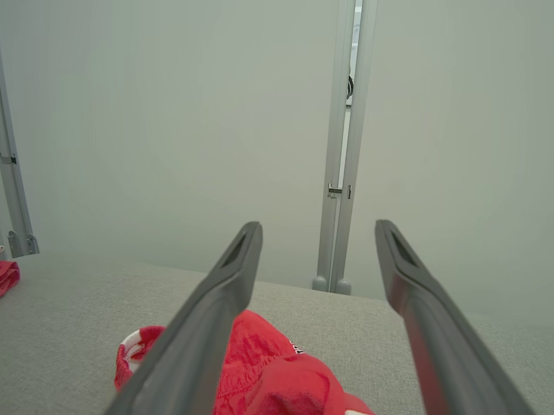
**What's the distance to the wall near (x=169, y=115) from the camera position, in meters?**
~0.777 meters

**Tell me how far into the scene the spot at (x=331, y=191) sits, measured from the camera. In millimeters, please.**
~709 millimeters

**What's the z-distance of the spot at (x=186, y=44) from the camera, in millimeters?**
~718 millimeters

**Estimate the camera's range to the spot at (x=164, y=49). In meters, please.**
~0.735 meters

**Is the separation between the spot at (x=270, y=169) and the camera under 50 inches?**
yes

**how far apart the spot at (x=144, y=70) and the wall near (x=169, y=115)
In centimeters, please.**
~12.9 centimeters

